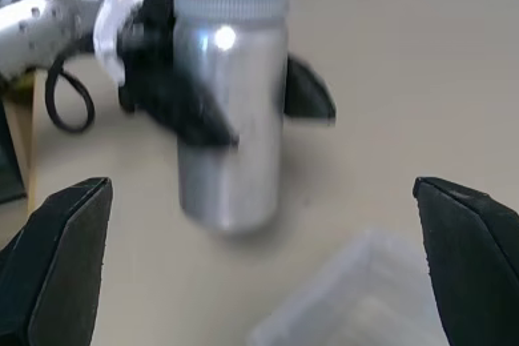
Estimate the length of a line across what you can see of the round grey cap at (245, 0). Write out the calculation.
Actual span ≈ 5.2 cm
Edges: (174, 0), (286, 0)
Span in the image = 286 − 174 = 112 px
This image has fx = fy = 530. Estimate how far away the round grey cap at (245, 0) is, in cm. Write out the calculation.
Depth = focal length × actual span / span in the image = 530 × 5.2 / 112 = 24.6 cm
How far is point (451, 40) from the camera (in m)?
0.567
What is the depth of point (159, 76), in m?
0.258
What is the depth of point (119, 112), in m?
0.533
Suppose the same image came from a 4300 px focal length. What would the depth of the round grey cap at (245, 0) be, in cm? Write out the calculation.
Depth = focal length × actual span / span in the image = 4300 × 5.2 / 112 = 199.6 cm
